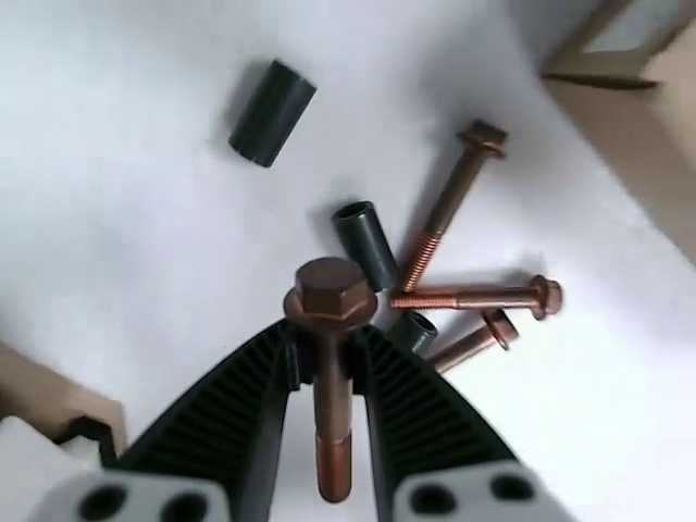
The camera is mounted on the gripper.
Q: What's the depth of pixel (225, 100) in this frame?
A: Depth: 18.7 cm.
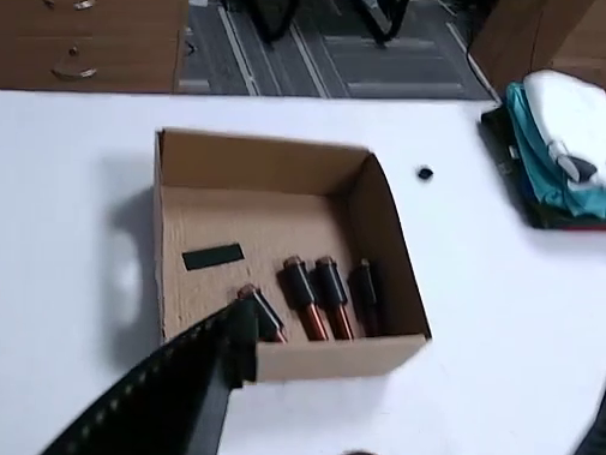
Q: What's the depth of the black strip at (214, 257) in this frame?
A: Depth: 46.3 cm.
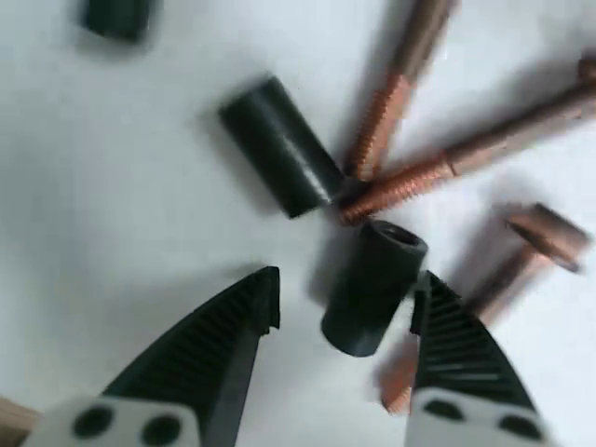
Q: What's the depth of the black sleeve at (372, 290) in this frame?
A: Depth: 11.0 cm.
